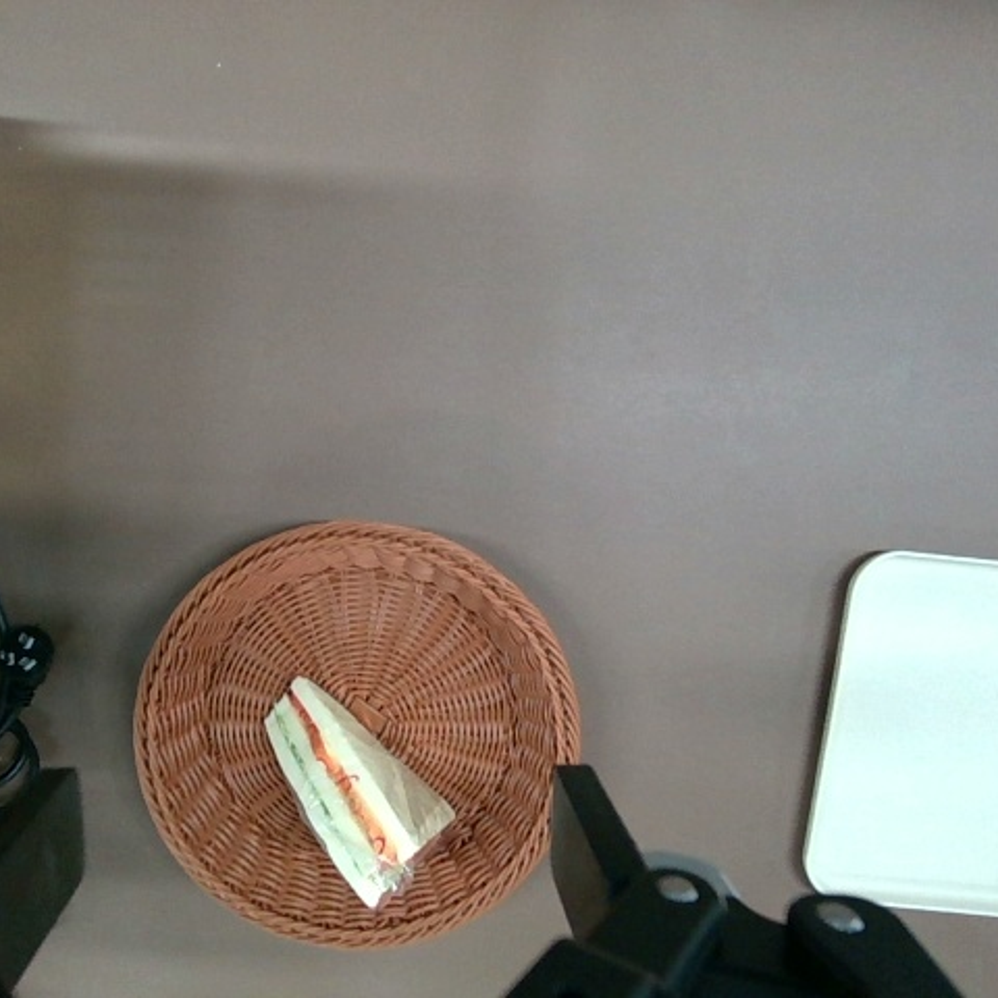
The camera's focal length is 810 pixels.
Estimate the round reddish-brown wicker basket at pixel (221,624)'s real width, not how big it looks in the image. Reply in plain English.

Width-wise, the round reddish-brown wicker basket at pixel (221,624) comes in at 29.1 centimeters.

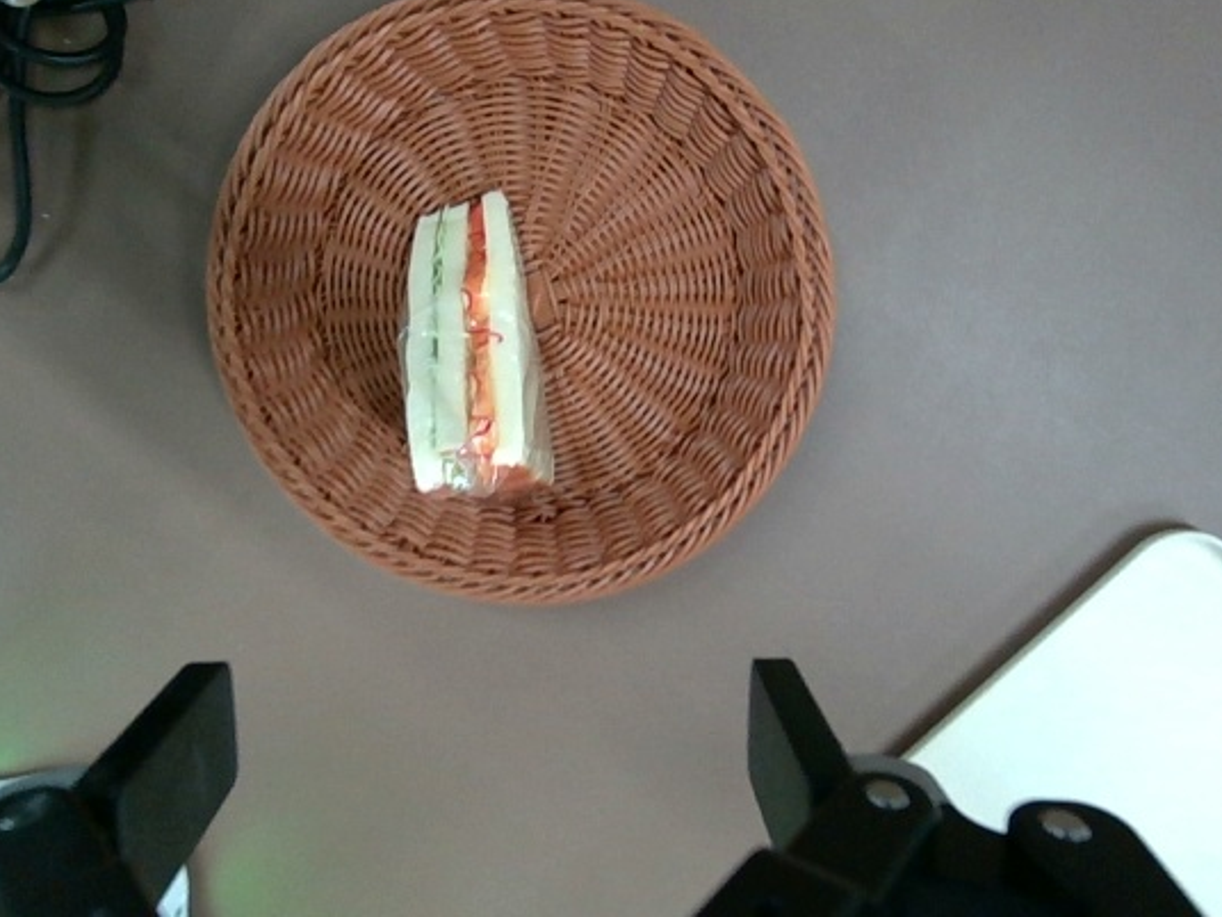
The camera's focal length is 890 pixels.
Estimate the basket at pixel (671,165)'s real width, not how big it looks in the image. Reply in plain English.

Width-wise, the basket at pixel (671,165) comes in at 28.7 centimeters.

